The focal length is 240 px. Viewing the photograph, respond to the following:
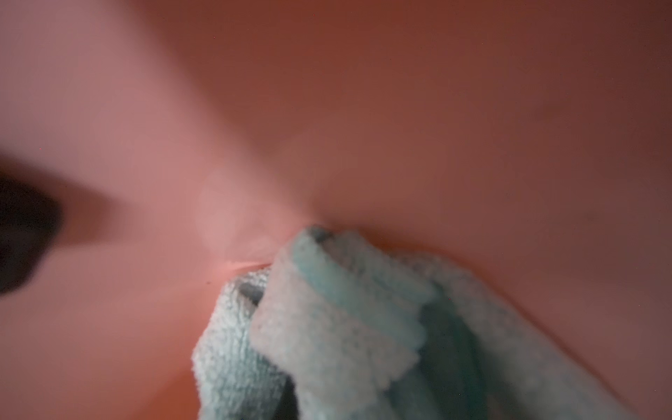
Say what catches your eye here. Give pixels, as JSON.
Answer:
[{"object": "pale aqua cloth", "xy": [345, 327]}]

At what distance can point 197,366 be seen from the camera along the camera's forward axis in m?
0.070

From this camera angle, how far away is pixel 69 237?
0.063m

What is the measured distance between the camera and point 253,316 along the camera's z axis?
0.071m

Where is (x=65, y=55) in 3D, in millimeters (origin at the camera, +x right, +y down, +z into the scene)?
(-50, -27, 45)

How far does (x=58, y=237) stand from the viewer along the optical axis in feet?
0.203

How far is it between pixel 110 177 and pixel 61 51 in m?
0.023

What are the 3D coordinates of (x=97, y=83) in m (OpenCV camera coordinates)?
(-0.046, -0.023, 0.047)

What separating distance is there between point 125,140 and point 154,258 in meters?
0.035

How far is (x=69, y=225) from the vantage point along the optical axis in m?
0.061

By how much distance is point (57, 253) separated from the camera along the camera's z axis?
6.5 cm

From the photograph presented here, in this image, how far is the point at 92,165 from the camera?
0.053 metres

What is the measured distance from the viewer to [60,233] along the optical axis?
2.41 inches
